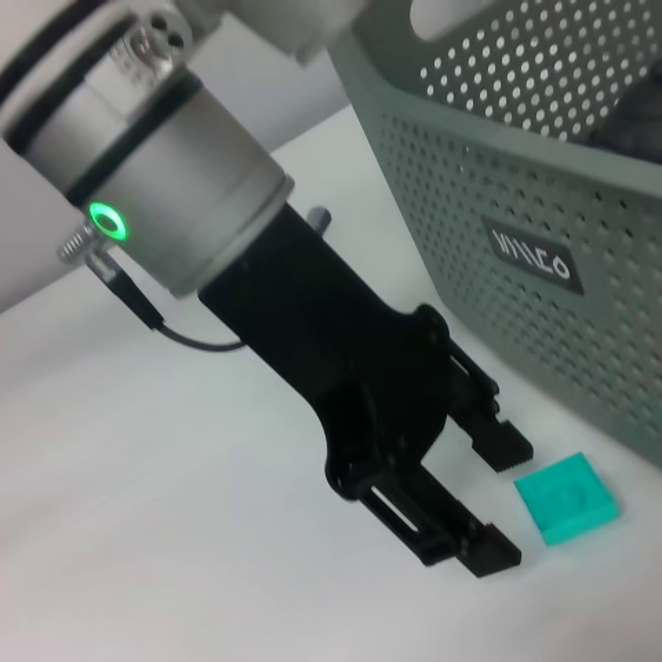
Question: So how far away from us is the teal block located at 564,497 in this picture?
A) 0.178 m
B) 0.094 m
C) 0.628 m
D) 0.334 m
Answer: D)

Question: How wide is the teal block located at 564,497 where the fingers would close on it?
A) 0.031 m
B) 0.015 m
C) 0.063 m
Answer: A)

